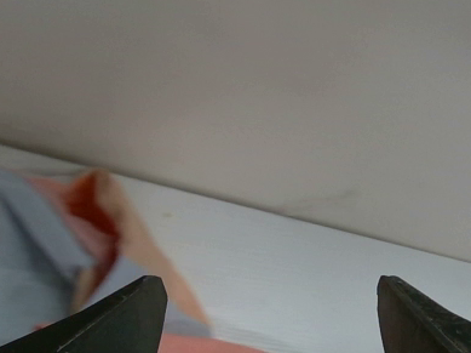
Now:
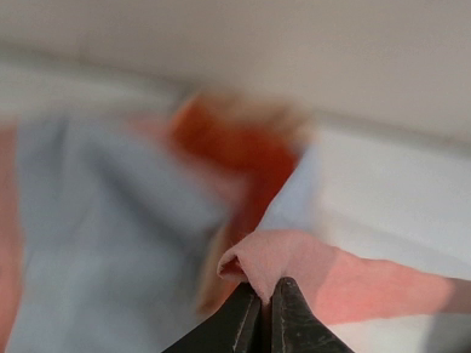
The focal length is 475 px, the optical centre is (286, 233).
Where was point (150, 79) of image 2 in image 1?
[28, 154]
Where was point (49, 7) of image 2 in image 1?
out of view
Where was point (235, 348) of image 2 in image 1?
on the gripper
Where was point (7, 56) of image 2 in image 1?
out of view
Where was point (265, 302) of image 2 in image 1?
on the gripper
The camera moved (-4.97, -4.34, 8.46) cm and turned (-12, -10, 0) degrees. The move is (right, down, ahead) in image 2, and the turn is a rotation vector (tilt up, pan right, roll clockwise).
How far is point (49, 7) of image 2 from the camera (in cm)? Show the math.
Same point in image 1: out of view, so can't triangulate
Depth by eye ≈ 20.4 cm
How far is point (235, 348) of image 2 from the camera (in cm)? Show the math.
Same point in image 1: it moves with the camera, so can't triangulate
Depth by eye ≈ 8.8 cm
